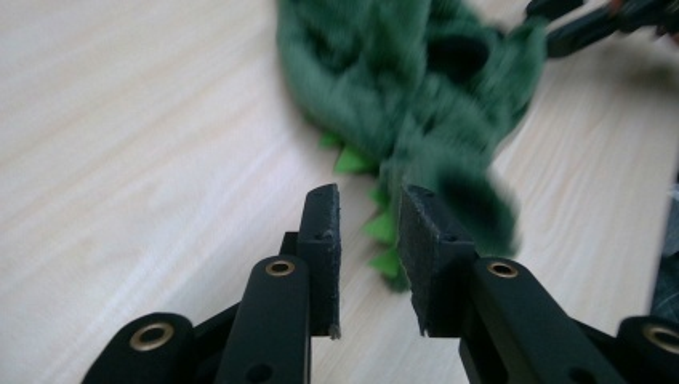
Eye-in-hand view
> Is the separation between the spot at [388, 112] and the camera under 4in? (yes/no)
No
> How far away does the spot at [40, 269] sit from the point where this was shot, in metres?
0.155m
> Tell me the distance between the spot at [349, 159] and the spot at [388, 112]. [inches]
1.3in
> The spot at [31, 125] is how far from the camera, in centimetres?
18.5cm
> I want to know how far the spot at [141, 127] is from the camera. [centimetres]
19.5cm
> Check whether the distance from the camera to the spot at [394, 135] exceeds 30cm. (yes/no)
No
